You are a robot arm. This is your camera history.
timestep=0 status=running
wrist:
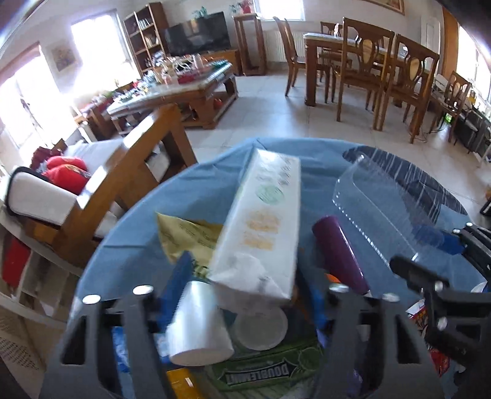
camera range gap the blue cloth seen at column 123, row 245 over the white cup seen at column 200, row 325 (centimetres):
8
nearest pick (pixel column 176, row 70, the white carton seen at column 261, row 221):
white carton seen at column 261, row 221
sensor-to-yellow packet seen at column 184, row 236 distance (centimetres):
14
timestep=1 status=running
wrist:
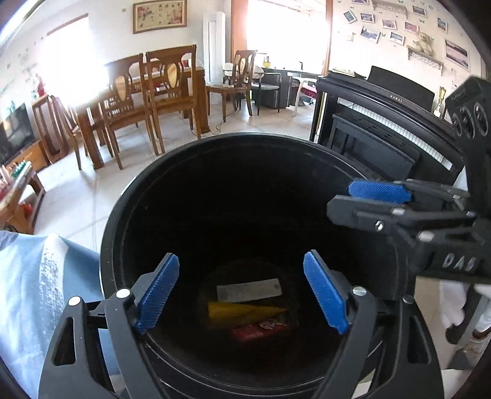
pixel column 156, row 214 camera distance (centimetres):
20
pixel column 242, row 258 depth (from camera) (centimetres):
34
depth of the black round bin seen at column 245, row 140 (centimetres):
25
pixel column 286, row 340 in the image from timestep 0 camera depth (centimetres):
10
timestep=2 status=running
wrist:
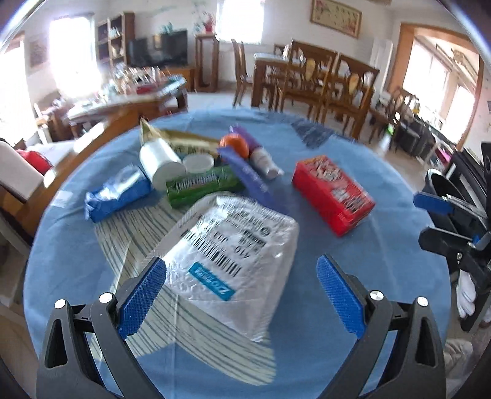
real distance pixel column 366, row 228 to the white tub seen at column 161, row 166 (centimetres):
22
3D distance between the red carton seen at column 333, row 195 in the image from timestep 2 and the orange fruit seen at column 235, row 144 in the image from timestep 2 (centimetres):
12
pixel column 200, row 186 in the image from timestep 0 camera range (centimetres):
20
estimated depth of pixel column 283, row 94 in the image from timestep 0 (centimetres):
193
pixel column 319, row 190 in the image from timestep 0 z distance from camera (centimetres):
18
